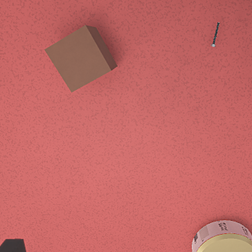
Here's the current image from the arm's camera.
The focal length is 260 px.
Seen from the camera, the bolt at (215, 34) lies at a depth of 27.3 cm.
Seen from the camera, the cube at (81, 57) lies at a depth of 25.5 cm.
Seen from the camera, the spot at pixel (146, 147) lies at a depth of 32.3 cm.
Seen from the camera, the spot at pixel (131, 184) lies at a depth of 34.1 cm.
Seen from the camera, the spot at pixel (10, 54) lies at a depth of 30.7 cm.
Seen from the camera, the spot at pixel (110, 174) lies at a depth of 34.0 cm.
